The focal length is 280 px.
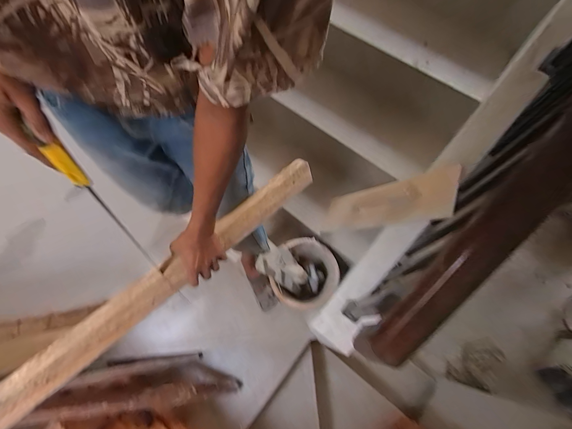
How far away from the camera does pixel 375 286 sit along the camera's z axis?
2.940 ft

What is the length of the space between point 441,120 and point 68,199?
1.301 meters

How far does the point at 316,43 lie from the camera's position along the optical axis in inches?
11.14

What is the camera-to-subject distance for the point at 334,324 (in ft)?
3.305

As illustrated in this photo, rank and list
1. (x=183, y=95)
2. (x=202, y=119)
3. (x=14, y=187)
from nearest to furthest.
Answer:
1. (x=202, y=119)
2. (x=183, y=95)
3. (x=14, y=187)

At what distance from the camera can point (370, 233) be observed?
2.983ft

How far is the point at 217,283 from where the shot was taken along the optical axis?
53.47 inches

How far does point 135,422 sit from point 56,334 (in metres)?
0.476

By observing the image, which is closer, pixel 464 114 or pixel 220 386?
pixel 464 114

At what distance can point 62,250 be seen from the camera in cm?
91.3

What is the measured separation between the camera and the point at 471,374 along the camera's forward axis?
6.399 ft

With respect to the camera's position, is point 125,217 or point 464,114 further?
point 125,217

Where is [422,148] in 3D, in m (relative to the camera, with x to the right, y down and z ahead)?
(0.526, -0.255, 1.080)

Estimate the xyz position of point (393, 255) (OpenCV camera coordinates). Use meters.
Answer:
(0.321, 0.122, 0.837)

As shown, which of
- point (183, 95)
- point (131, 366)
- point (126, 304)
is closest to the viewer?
point (183, 95)

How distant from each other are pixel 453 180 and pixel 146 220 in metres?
1.041

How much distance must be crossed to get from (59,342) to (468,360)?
2417 millimetres

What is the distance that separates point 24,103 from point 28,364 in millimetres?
432

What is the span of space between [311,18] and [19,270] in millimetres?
1046

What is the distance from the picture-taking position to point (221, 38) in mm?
223

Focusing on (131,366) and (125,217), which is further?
(131,366)

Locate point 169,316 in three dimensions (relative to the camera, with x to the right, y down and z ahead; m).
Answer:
(-0.535, 0.471, 1.290)

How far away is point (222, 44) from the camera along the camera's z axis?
0.224 meters
